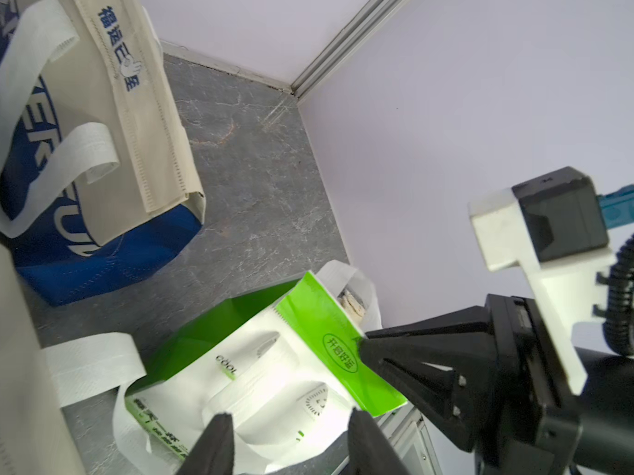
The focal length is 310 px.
### How far are the pincers' tips from the bag at x=120, y=223, in millimetres?
Approx. 163 mm

